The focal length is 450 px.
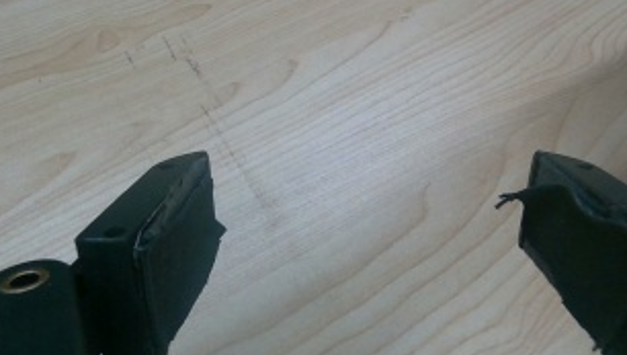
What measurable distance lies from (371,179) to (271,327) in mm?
80

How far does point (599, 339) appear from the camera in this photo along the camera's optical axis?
76 millimetres

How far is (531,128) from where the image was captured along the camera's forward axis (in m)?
0.229

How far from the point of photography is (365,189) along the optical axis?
207mm

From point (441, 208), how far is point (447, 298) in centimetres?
4.2

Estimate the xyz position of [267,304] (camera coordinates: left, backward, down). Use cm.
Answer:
(1.8, -18.0, 5.1)

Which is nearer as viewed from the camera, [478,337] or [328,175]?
[478,337]

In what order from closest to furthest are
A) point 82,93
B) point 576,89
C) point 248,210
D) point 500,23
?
point 248,210 → point 82,93 → point 576,89 → point 500,23

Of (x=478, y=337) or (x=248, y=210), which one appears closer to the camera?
(x=478, y=337)

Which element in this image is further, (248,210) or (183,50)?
(183,50)

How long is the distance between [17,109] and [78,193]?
2.25 inches

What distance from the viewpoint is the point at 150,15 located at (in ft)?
0.818

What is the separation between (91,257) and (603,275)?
86mm

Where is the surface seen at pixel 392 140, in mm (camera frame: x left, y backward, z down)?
(-39, -220, -18)

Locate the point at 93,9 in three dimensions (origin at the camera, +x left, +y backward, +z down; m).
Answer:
(0.119, -0.249, -0.091)

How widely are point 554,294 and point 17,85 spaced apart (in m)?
0.268

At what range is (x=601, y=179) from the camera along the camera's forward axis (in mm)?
84

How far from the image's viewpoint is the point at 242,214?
19.8 centimetres

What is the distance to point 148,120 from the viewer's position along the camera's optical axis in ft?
0.716

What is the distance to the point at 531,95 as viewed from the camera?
23.9cm

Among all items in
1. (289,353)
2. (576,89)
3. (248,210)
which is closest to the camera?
(289,353)

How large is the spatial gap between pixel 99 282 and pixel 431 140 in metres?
0.179

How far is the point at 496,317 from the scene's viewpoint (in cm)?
18.1
